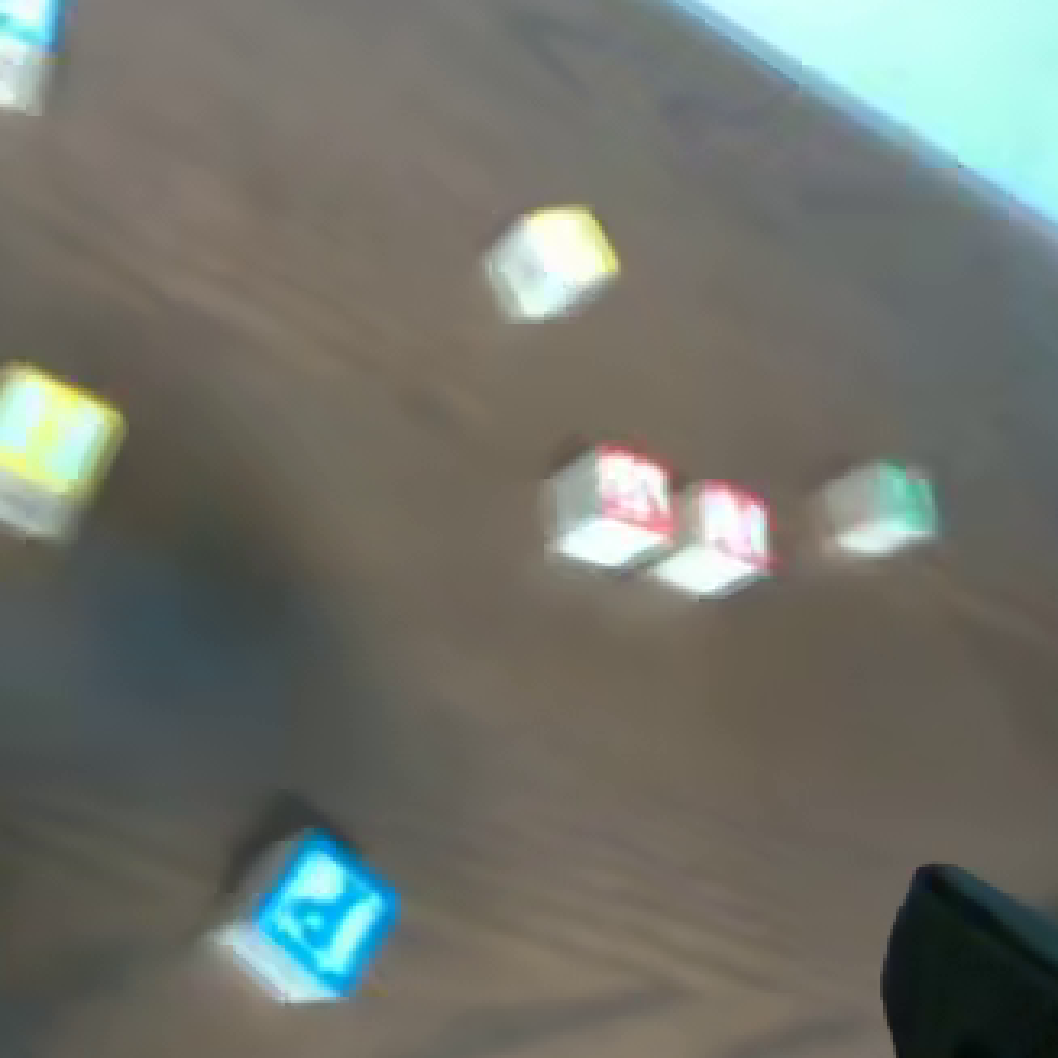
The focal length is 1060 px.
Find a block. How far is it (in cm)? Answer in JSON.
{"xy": [305, 930], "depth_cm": 25.7}
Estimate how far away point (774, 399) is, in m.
0.488
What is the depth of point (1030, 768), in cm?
47.2
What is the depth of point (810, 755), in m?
0.408
